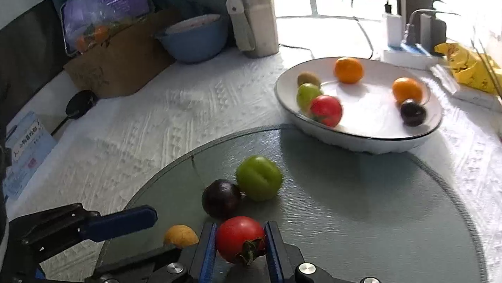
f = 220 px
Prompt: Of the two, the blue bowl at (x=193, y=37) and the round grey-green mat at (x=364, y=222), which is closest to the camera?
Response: The nearer one is the round grey-green mat.

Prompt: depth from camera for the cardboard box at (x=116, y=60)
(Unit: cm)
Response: I'd estimate 32.3 centimetres.

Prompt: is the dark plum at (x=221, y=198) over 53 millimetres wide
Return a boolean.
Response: False

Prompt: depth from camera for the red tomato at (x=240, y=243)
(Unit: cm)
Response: 10.6 centimetres, roughly.

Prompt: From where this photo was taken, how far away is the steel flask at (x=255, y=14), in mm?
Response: About 291 millimetres from the camera.

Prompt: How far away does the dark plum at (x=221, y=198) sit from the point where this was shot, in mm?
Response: About 141 millimetres.

